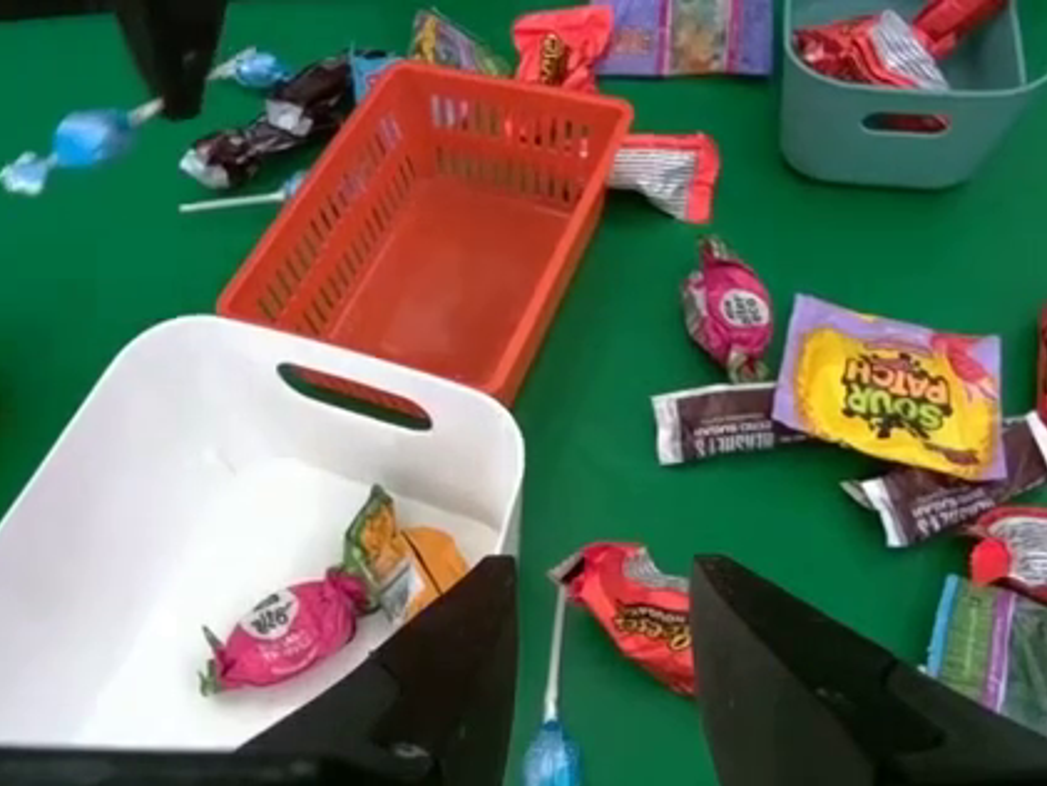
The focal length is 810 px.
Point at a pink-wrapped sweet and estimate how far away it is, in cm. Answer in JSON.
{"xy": [299, 625], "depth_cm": 26.6}
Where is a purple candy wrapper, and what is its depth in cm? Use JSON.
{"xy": [680, 50], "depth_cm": 41.5}
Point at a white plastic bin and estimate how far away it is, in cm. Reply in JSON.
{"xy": [182, 511], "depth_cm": 29.7}
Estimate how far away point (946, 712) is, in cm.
6.3
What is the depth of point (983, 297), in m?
0.33
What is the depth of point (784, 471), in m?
0.30
